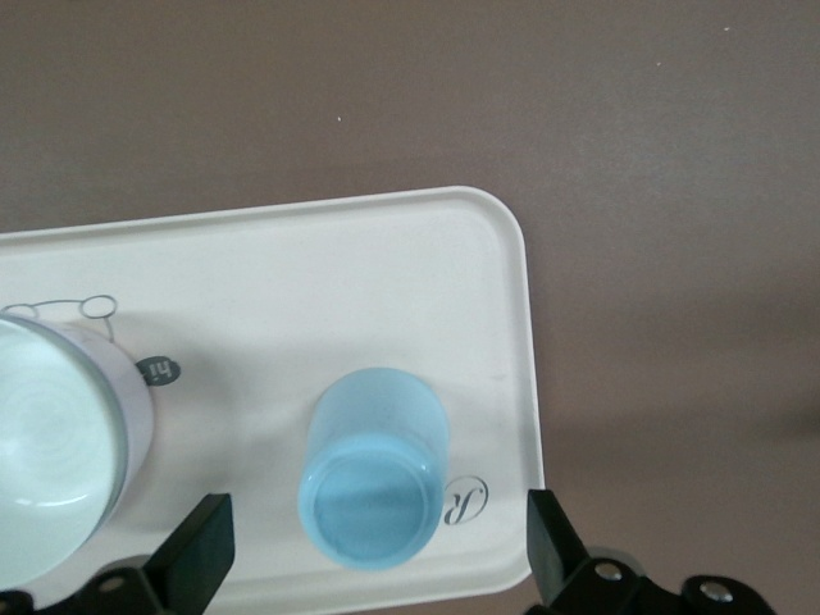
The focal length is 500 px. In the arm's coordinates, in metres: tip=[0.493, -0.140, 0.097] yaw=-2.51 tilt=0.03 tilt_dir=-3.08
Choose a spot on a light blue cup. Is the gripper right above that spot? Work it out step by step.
Light blue cup: pixel (372, 490)
Going straight down, the gripper lands at: (384, 477)
Gap right in the image ≈ -0.004 m
Gap up in the image ≈ -0.006 m
Image right, in the arm's axes = (cos(yaw), sin(yaw)) = (cos(-2.51), sin(-2.51)) = (-0.807, -0.590)
Image up, in the arm's axes = (-sin(yaw), cos(yaw)) = (0.590, -0.807)
Move = gap right × image right + gap up × image up = -0.004 × (-0.807, -0.590) + (-0.006) × (0.590, -0.807) = (0.000, 0.007) m
New position = tip + move = (0.493, -0.140) + (0.000, 0.007) = (0.493, -0.133) m
Length of the move = √(0.000² + 0.007²) = 0.007 m
Lined up (within 0.02 m)? 0.007 < 0.02, so yes
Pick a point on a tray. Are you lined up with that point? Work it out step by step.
Tray: pixel (244, 308)
Going straight down, the gripper lands at: (384, 477)
Gap right in the image ≈ -0.074 m
Gap up in the image ≈ 0.056 m
Image right, in the arm's axes = (cos(yaw), sin(yaw)) = (cos(-2.51), sin(-2.51)) = (-0.807, -0.590)
Image up, in the arm's axes = (-sin(yaw), cos(yaw)) = (0.590, -0.807)
Move = gap right × image right + gap up × image up = -0.074 × (-0.807, -0.590) + 0.056 × (0.590, -0.807) = (0.093, -0.002) m
New position = tip + move = (0.493, -0.140) + (0.093, -0.002) = (0.586, -0.142) m
Length of the move = √(0.093² + (-0.002)²) = 0.093 m
Lined up (within 0.02 m)? 0.093 ≥ 0.02, so no
